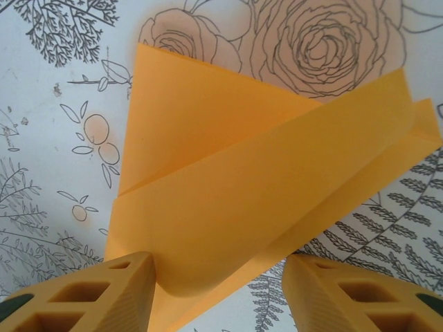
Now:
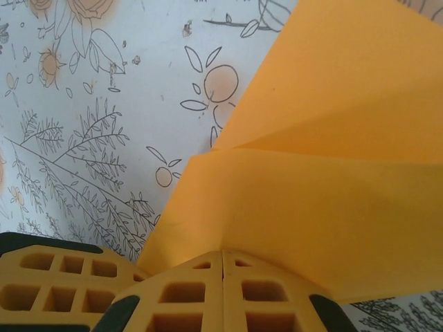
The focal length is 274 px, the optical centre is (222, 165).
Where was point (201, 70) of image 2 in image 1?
[78, 121]
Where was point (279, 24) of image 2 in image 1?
[121, 78]
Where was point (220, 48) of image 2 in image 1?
[87, 101]
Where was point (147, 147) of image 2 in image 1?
[58, 192]
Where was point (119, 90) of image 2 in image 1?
[18, 149]
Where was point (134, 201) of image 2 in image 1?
[63, 240]
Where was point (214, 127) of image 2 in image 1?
[103, 164]
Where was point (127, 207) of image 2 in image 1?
[59, 247]
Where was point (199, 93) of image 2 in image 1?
[83, 139]
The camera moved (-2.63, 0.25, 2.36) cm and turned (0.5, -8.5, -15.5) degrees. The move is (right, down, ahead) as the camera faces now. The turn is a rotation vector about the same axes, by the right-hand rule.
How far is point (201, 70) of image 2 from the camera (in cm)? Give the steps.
Same point in image 1: (78, 121)
Lens distortion: small
Without the rotation = (78, 121) rotated by (-0.5, 8.5, 15.5) degrees = (141, 97)
Shift in x = 141 - 201 = -60 px
Pixels from centre = 141 - 222 = -81 px
Depth = (focal length × move right - pixels from centre × move ahead) / shift = (274 × (-2.63) - (-81) × 2.36) / (-60) = (-720.62 - (-191.16)) / (-60) = -529.46 / (-60) = 8.8 cm
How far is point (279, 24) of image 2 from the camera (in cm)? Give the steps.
Same point in image 1: (121, 78)
Lens distortion: small
Without the rotation = (121, 78) rotated by (-0.5, 8.5, 15.5) degrees = (190, 66)
Shift in x = 190 - 279 = -89 px
Pixels from centre = 190 - 222 = -32 px
Depth = (focal length × move right - pixels from centre × move ahead) / shift = (274 × (-2.63) - (-32) × 2.36) / (-89) = (-720.62 - (-75.52)) / (-89) = -645.1 / (-89) = 7.2 cm
